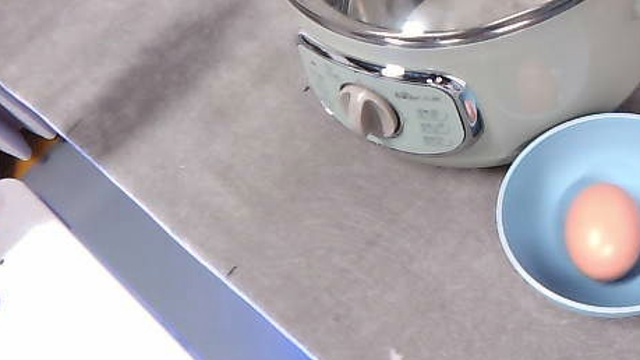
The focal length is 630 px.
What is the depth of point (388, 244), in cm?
42.5
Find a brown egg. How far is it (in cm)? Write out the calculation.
Location: (603, 223)
Edges: (604, 183), (604, 281)
Size in the image = 281 − 183 = 98 px
Real size ≈ 5.7 cm
Depth = focal length × real size / size in the image = 630 × 5.7 / 98 = 36.6 cm
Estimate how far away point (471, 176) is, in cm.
43.0
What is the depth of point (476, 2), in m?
0.46
